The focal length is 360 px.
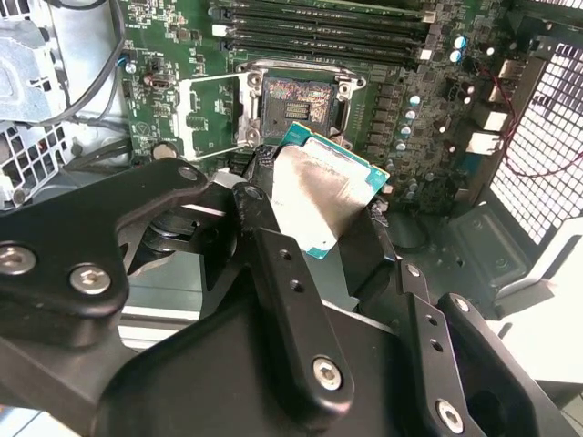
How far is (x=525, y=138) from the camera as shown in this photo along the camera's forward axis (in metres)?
0.258

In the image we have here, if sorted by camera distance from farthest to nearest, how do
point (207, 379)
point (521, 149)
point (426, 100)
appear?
point (426, 100)
point (521, 149)
point (207, 379)

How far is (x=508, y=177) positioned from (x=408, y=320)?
0.780ft

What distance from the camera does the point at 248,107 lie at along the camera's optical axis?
291mm

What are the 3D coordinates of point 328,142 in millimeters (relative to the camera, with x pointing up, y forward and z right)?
(28, 136, 14)

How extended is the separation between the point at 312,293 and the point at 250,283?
1.6 centimetres

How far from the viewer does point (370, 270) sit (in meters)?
0.123

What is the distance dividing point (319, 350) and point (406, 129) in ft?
0.883

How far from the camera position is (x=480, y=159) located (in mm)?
307

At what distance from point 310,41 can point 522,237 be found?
0.682 ft

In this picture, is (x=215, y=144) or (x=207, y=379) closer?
(x=207, y=379)

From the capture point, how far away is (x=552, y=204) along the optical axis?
0.745ft

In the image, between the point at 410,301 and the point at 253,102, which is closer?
the point at 410,301

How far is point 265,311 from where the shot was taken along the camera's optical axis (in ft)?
0.244

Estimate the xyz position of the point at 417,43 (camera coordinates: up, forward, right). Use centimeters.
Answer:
(12.7, 26.2, 9.3)

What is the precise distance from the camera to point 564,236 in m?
0.205

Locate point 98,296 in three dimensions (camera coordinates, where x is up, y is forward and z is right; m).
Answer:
(-0.013, 0.061, -0.032)

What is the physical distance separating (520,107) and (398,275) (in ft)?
0.745

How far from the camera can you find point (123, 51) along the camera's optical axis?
275mm

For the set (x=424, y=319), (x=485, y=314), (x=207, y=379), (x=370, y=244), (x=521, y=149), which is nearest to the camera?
(x=207, y=379)

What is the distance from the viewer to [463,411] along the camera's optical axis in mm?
66

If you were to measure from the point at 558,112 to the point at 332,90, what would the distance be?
153 mm

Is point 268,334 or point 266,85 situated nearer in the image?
point 268,334
